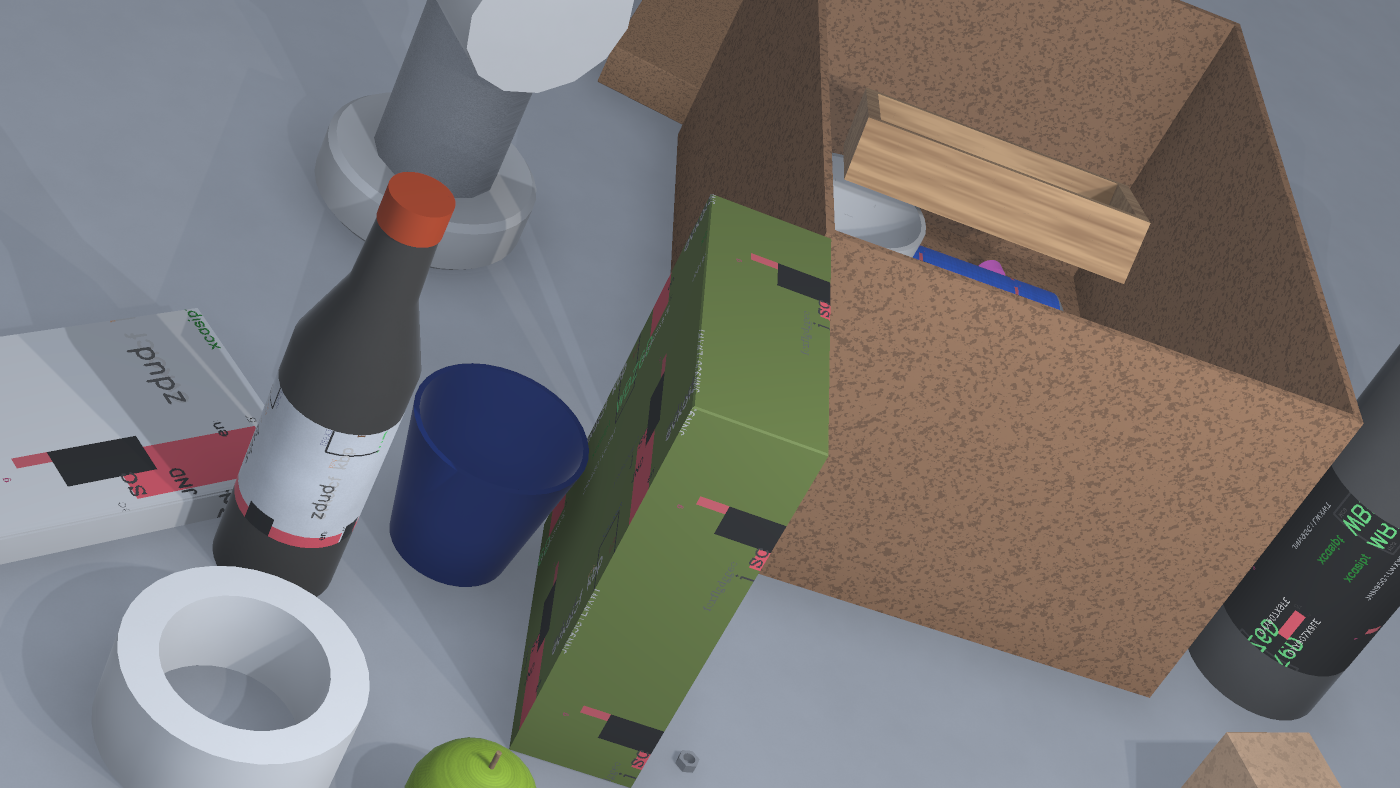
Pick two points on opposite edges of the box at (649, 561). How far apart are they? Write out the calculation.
True size ~ 27.8 cm
Opposite edges: (549, 761), (815, 233)
Apparent size = sqrt((815 - 549)**2 + (761 - 233)**2) = 591 px
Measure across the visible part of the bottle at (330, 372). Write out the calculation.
True size ~ 5.8 cm
Opposite edges: (284, 355), (407, 403)
Apparent size = sqrt((407 - 284)**2 + (403 - 355)**2) = 132 px
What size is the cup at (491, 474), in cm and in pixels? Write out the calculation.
True size ~ 11.0 cm
Opposite edges: (469, 586), (512, 371)
Apparent size = sqrt((512 - 469)**2 + (586 - 371)**2) = 219 px
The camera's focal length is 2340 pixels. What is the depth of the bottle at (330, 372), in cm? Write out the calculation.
Depth = focal length * true size / apparent size = 2340 * 5.8 / 132 = 102.8 cm
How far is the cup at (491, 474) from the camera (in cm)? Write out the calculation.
Depth = focal length * true size / apparent size = 2340 * 11.0 / 219 = 117.5 cm
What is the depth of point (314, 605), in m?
1.06
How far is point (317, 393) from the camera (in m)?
1.03
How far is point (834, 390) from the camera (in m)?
1.19
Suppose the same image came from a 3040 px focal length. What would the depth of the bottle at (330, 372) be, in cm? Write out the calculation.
Depth = focal length * true size / apparent size = 3040 * 5.8 / 132 = 133.6 cm
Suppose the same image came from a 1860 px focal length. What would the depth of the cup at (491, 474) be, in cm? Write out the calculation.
Depth = focal length * true size / apparent size = 1860 * 11.0 / 219 = 93.4 cm
